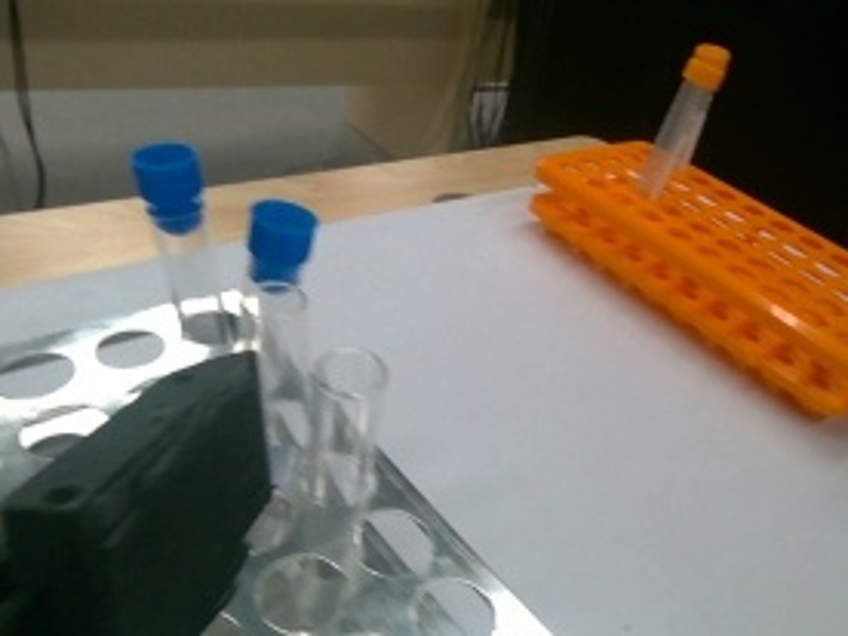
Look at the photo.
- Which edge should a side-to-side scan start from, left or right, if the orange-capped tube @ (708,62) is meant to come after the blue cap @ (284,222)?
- left
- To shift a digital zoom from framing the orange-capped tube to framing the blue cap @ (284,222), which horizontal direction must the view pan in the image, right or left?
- left
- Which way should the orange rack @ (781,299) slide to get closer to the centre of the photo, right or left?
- left
